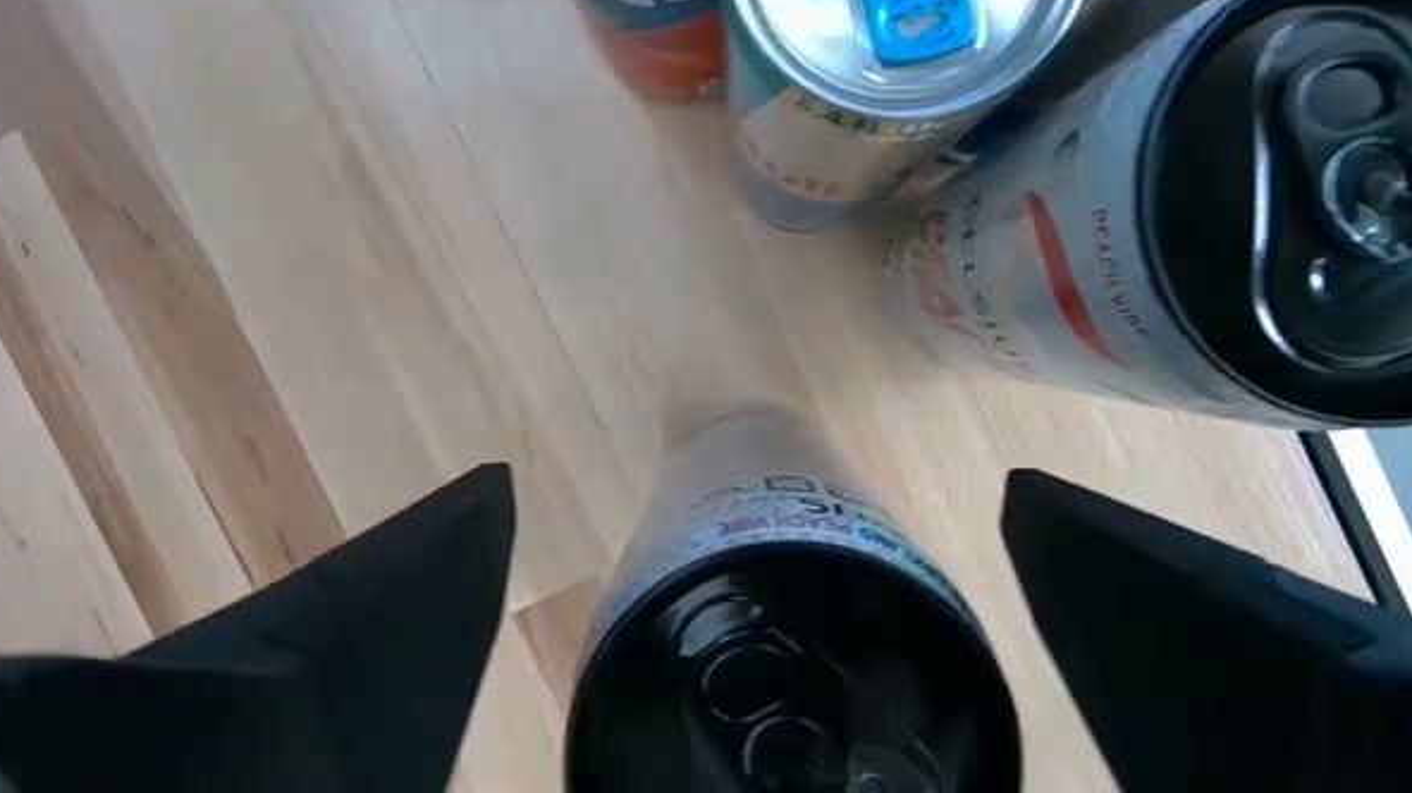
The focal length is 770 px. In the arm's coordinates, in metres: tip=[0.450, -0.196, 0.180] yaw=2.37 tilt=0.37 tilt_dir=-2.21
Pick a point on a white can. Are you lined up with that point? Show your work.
White can: at (789, 648)
Going straight down, the gripper lands at: (780, 493)
Offset right in the picture ≈ 0.000 m
Offset up in the picture ≈ -0.018 m
Picture right, in the arm's axes = (cos(yaw), sin(yaw)) = (cos(2.37), sin(2.37)) = (-0.717, 0.697)
Picture up, in the arm's axes = (-sin(yaw), cos(yaw)) = (-0.697, -0.717)
Move = offset right × picture right + offset up × picture up = 0.000 × (-0.717, 0.697) + (-0.018) × (-0.697, -0.717) = (0.013, 0.013) m
New position = tip + move = (0.450, -0.196) + (0.013, 0.013) = (0.463, -0.183) m
Length of the move = √(0.013² + 0.013²) = 0.018 m
Lined up (within 0.02 m)? 0.018 < 0.02, so yes
